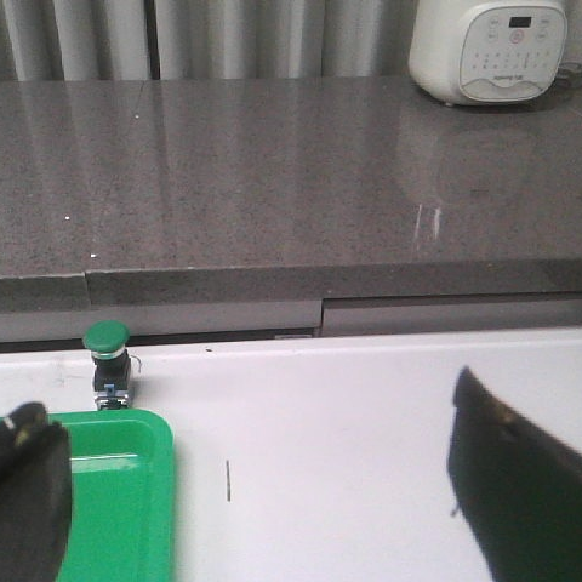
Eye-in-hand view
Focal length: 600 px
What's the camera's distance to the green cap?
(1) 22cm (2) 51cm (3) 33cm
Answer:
(2)
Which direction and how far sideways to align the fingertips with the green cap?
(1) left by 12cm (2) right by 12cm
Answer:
(1)
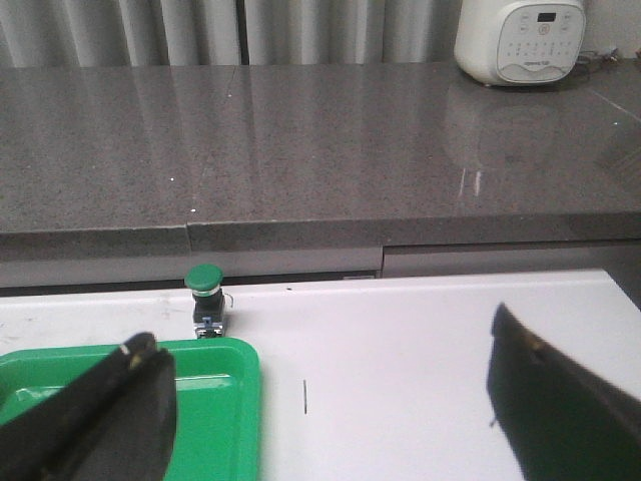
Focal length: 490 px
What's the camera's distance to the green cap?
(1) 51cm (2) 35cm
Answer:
(1)
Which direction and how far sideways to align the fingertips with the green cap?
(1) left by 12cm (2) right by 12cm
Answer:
(1)
